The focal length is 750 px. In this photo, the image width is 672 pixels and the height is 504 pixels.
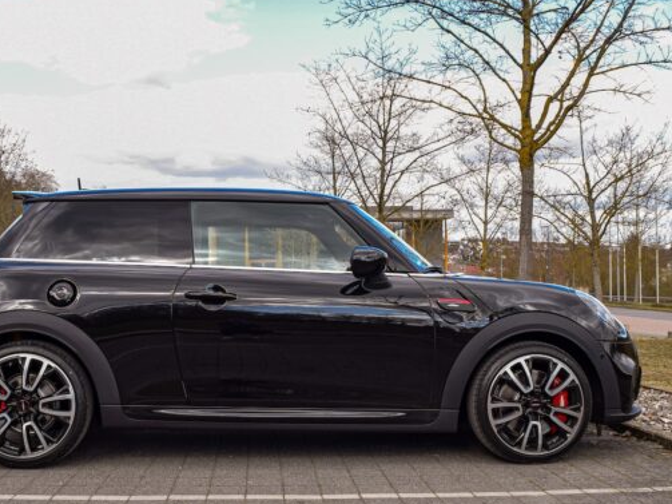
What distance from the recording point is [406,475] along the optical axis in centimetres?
426

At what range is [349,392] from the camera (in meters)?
4.32

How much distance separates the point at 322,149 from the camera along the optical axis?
22779 millimetres

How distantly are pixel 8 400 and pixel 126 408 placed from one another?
0.68m

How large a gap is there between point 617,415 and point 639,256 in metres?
45.7

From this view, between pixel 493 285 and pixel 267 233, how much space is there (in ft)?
4.61

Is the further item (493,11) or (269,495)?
(493,11)

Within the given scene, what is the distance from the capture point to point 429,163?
2130cm

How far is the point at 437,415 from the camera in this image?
440 cm

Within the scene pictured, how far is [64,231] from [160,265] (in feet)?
2.15

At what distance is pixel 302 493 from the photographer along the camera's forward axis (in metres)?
3.88

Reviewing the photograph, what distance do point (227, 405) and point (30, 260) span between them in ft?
4.89

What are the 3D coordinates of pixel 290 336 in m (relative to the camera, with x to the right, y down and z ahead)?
(-0.26, 0.48, 4.28)

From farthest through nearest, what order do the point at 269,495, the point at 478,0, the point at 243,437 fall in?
the point at 478,0, the point at 243,437, the point at 269,495

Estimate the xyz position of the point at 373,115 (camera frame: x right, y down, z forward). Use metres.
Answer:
(0.98, -3.61, 19.97)

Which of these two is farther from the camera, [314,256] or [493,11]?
[493,11]

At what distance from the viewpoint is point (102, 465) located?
437cm

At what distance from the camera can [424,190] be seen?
73.5ft

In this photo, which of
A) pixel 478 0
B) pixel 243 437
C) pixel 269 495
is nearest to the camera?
pixel 269 495

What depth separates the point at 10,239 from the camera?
4467 millimetres

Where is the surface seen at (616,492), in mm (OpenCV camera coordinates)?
(1471, 1264, 4010)

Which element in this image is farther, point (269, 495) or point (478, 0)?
point (478, 0)

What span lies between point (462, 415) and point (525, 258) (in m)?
7.12
